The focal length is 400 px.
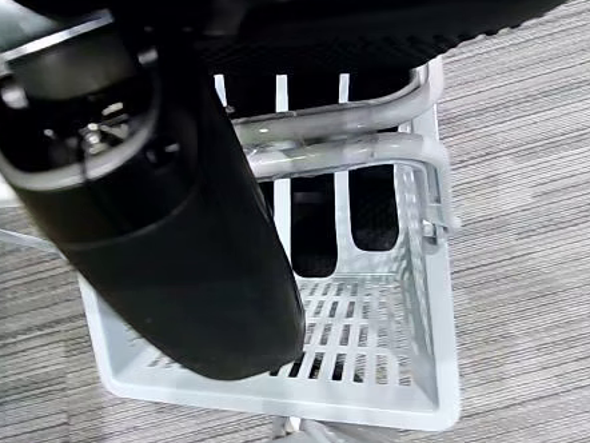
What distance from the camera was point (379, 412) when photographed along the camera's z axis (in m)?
0.29

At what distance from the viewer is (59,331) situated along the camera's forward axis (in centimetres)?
68.4

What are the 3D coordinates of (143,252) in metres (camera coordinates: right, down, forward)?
(-0.025, 0.005, 0.066)

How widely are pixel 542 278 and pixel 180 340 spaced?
26.37 inches

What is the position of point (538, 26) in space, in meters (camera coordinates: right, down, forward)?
(0.462, -0.372, 0.756)

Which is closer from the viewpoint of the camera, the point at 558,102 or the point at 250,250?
the point at 250,250

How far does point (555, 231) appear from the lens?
64.0cm

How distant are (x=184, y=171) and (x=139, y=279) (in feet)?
0.07

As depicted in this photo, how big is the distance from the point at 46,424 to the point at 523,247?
0.80m

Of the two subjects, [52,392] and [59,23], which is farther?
[52,392]

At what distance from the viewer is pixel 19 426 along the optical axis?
646 millimetres

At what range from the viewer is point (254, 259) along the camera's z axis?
0.08m

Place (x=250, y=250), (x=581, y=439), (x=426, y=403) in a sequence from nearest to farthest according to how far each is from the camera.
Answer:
(x=250, y=250) → (x=426, y=403) → (x=581, y=439)

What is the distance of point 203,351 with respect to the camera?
3.54 inches

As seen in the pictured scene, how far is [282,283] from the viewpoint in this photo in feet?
0.30

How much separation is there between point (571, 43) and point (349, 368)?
0.76 meters

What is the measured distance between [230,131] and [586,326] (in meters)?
0.70

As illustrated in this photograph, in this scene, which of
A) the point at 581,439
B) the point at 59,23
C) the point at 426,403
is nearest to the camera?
the point at 59,23

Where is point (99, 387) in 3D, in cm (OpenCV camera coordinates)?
(-31.4, 26.5, 65.2)

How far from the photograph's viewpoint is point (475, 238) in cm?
65.1

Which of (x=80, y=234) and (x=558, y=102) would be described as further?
(x=558, y=102)

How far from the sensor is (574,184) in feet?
2.16

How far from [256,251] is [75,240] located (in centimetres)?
3.3
